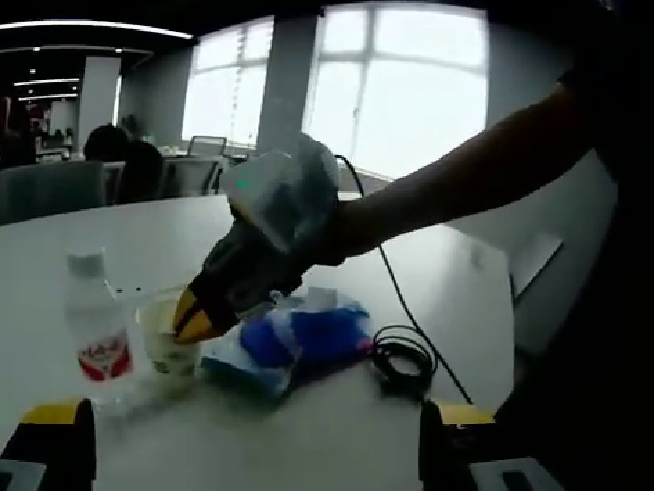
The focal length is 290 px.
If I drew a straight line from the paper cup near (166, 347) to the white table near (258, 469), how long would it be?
They're about 0.148 metres apart.
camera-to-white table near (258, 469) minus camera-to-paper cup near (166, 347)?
That's about -0.039 metres.
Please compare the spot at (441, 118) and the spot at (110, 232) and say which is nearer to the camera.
Going with the spot at (110, 232).
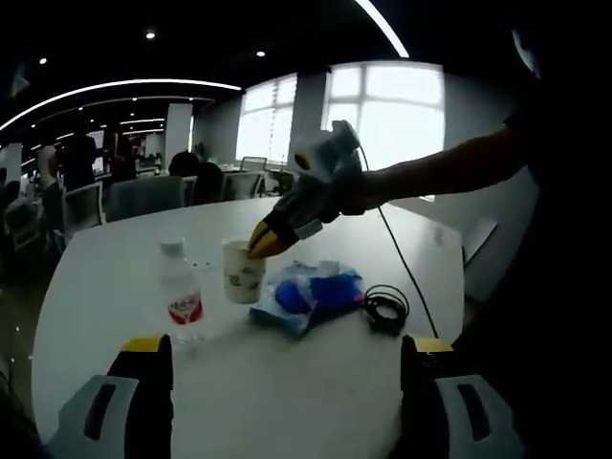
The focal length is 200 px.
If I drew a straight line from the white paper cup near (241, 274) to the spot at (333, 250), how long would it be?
They're about 0.381 metres apart.
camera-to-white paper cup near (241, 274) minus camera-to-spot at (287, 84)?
That's about -2.519 metres.
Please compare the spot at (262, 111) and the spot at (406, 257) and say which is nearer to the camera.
Going with the spot at (406, 257).
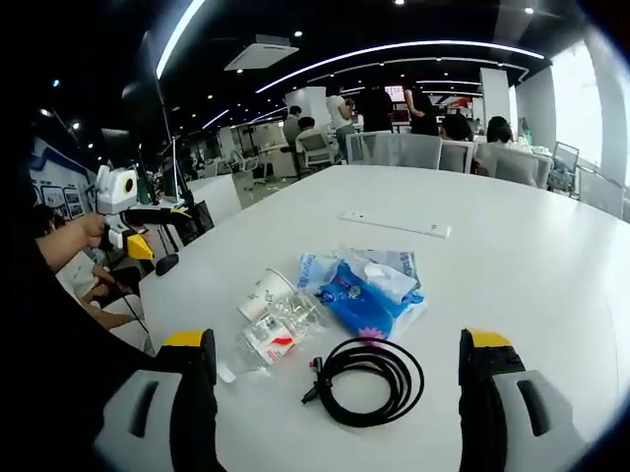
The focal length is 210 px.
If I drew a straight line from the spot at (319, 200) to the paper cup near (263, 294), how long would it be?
They're about 0.534 metres apart.
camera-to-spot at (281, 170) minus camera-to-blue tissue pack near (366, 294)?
That's about 4.255 metres.
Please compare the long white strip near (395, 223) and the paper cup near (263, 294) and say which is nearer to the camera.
Going with the paper cup.
